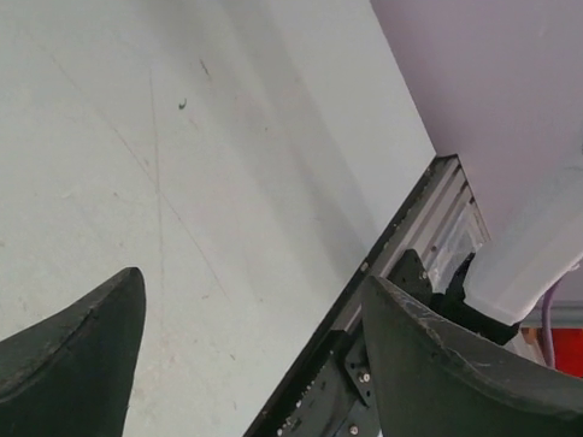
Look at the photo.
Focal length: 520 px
distance from camera to the point at x=182, y=341? In centimeters, please. Format: JSON
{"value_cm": 39.9}
Estimate, in the real 3D scene, the distance from the point at x=271, y=75 to the point at x=54, y=77. In centimeters, please. Format: JSON
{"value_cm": 22.7}
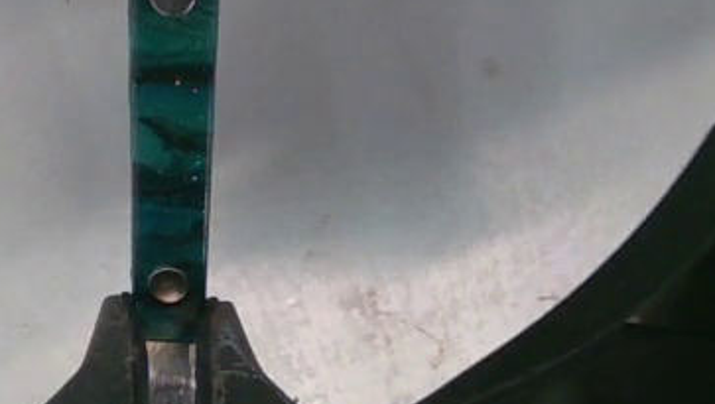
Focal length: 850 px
distance from camera to the point at x=93, y=85? In centimeters, please. Format: JSON
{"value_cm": 18.3}
Estimate, in the real 3D scene, the distance from the point at x=290, y=75 to the point at x=367, y=134. In centimeters, please. Format: JSON
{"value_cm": 2.6}
